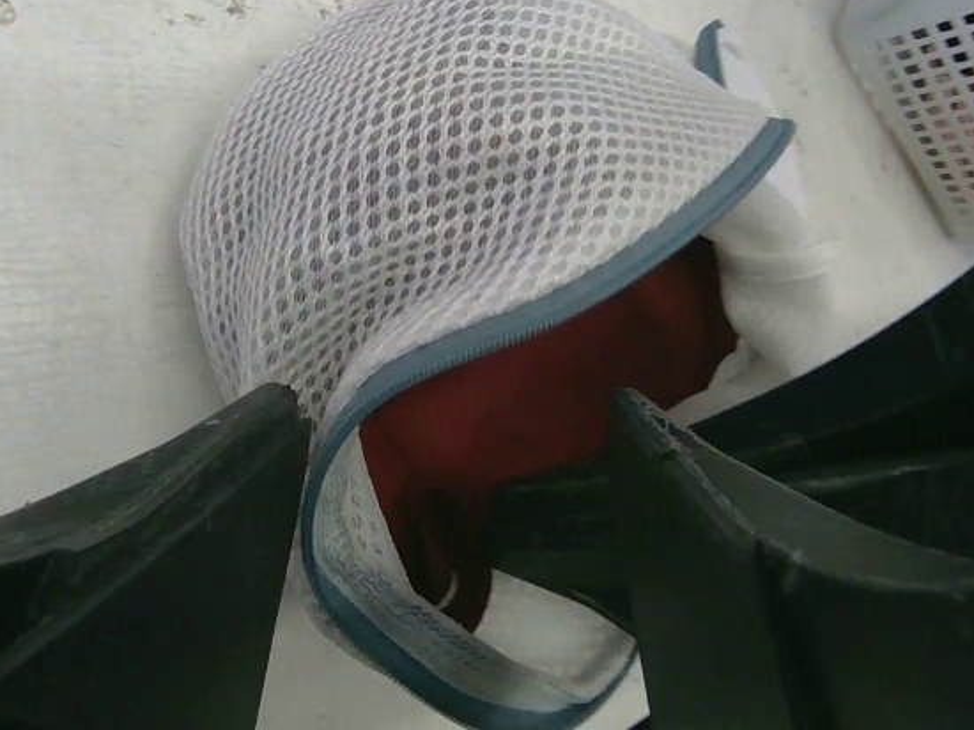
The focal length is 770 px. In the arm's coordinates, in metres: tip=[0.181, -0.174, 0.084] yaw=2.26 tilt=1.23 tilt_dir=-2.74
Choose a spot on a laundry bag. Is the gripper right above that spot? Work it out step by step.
Laundry bag: pixel (484, 149)
Going straight down, the gripper lands at: (278, 427)
Gap right in the picture ~ -0.003 m
Gap up in the picture ~ 0.047 m
Picture right, in the arm's axes = (cos(yaw), sin(yaw)) = (cos(2.26), sin(2.26)) = (-0.636, 0.772)
Picture up, in the arm's axes = (-sin(yaw), cos(yaw)) = (-0.772, -0.636)
Move = gap right * picture right + gap up * picture up = -0.003 * (-0.636, 0.772) + 0.047 * (-0.772, -0.636) = (-0.034, -0.032) m
New position = tip + move = (0.181, -0.174) + (-0.034, -0.032) = (0.147, -0.206) m
Distance to move = sqrt((-0.034)**2 + (-0.032)**2) = 0.047 m
Lined up (within 0.02 m)? 0.047 >= 0.02, so no
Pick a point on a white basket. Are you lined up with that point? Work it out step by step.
White basket: pixel (943, 31)
Going straight down, the gripper lands at: (278, 427)
Gap right in the picture ~ 0.334 m
Gap up in the picture ~ 0.233 m
Picture right, in the arm's axes = (cos(yaw), sin(yaw)) = (cos(2.26), sin(2.26)) = (-0.636, 0.772)
Picture up, in the arm's axes = (-sin(yaw), cos(yaw)) = (-0.772, -0.636)
Move = gap right * picture right + gap up * picture up = 0.334 * (-0.636, 0.772) + 0.233 * (-0.772, -0.636) = (-0.392, 0.110) m
New position = tip + move = (0.181, -0.174) + (-0.392, 0.110) = (-0.211, -0.064) m
Distance to move = sqrt((-0.392)**2 + 0.110**2) = 0.407 m
Lined up (within 0.02 m)? 0.407 >= 0.02, so no
